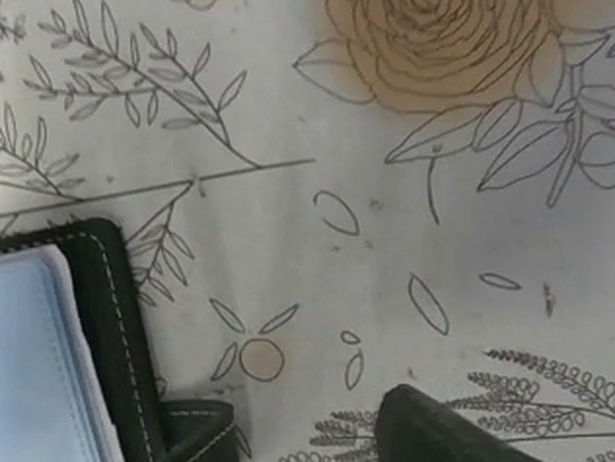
nearer of the spot at <310, 351> and the spot at <419, 453>: The spot at <419, 453>.
distance from camera to the spot at <232, 308>: 17.2 centimetres.
the spot at <489, 201> depth: 16.2 centimetres.
